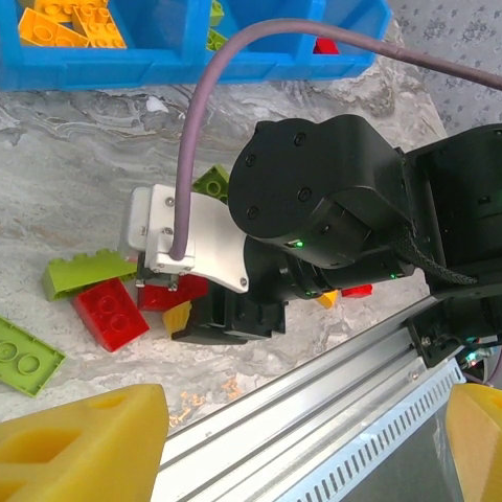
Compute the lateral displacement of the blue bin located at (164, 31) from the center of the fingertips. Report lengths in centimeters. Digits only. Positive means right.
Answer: -13.0
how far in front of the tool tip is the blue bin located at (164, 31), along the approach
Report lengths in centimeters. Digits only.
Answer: 35.0
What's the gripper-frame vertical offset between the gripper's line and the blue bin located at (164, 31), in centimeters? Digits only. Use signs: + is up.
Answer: +9.3
